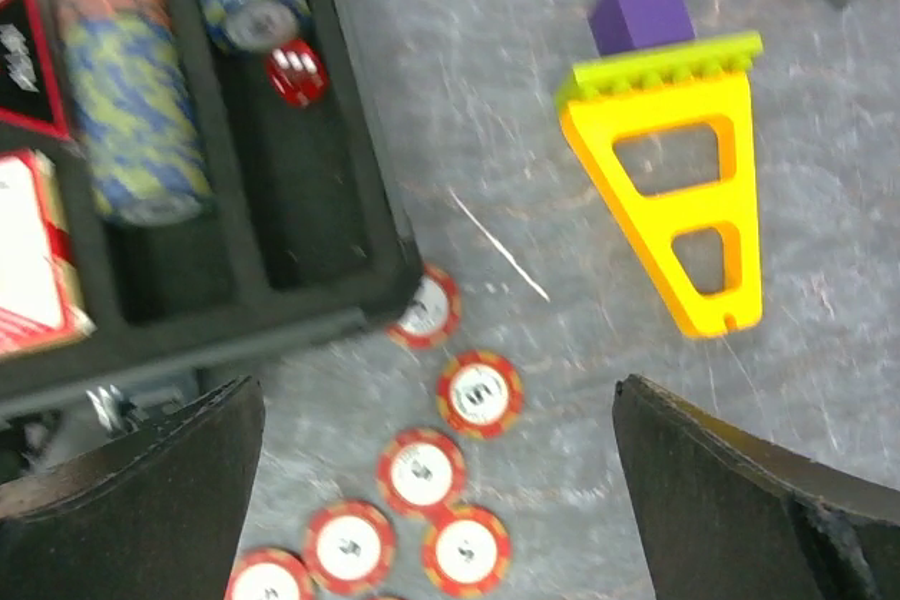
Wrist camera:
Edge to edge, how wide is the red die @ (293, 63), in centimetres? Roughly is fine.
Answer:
2 centimetres or so.
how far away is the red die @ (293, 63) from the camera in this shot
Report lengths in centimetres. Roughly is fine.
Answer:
24 centimetres or so.
